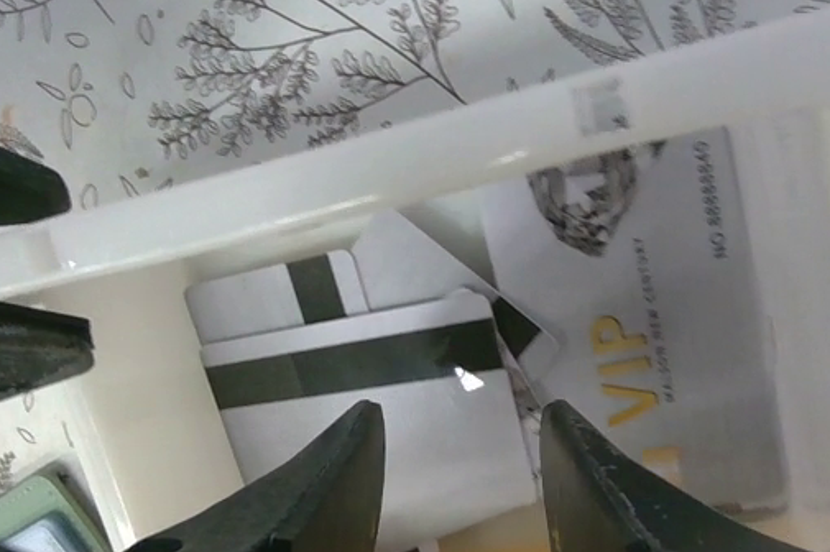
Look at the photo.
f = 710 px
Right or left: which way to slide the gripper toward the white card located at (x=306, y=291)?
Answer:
left
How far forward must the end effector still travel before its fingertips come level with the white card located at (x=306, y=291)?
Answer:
42mm
